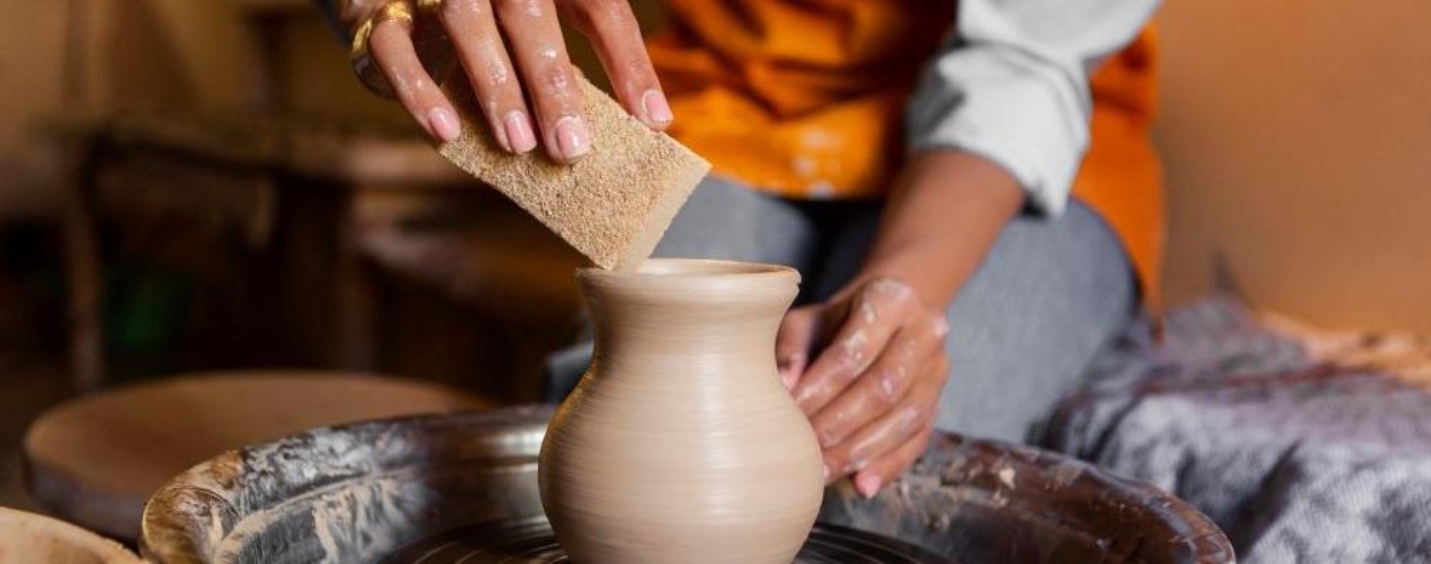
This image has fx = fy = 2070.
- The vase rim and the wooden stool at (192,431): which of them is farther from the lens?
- I think the wooden stool.
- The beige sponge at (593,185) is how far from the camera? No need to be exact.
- 33 in.
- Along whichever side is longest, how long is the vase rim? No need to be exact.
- About 4 in.
